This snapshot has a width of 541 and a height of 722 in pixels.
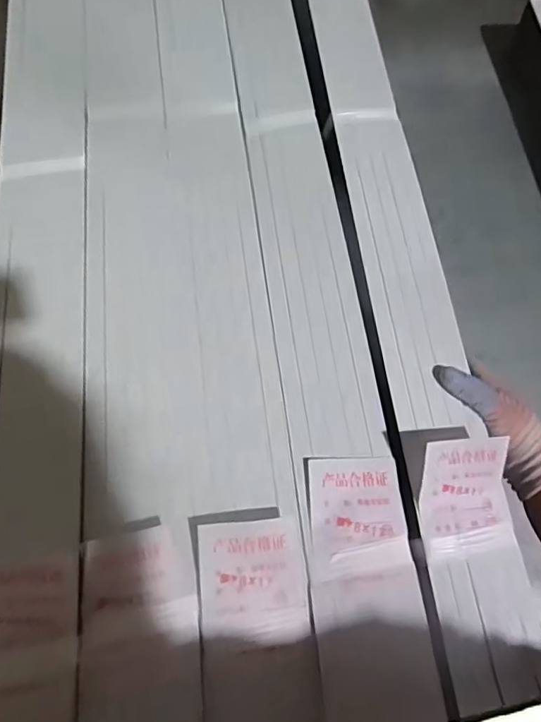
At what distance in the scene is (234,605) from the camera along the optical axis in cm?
41.2

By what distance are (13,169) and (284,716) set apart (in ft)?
1.792

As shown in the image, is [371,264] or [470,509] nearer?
[470,509]

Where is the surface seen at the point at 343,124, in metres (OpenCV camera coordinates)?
(0.083, -0.271, 0.566)

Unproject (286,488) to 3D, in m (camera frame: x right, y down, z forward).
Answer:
(0.014, 0.103, 0.444)

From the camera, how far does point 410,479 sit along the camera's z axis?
44.6cm

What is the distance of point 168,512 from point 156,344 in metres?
0.148

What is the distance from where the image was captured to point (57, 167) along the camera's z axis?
0.543 metres

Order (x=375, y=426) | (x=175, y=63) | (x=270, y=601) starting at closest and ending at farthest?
(x=270, y=601)
(x=375, y=426)
(x=175, y=63)

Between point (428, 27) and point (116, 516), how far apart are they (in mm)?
917

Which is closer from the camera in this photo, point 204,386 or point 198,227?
point 204,386

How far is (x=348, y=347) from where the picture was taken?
1.600 ft

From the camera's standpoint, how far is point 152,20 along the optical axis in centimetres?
62.0

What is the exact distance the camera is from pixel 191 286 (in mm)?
507

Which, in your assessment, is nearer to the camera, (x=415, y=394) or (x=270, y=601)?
(x=270, y=601)

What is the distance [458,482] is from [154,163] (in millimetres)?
439

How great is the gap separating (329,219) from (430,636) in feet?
1.249

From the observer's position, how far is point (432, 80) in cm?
80.4

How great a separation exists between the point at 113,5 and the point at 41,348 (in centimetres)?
45.2

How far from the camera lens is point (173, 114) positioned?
1.888 ft

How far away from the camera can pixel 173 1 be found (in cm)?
63.4

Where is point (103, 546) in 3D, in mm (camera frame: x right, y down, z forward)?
(-128, 140, 423)

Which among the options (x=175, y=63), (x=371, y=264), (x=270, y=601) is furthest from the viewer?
(x=175, y=63)
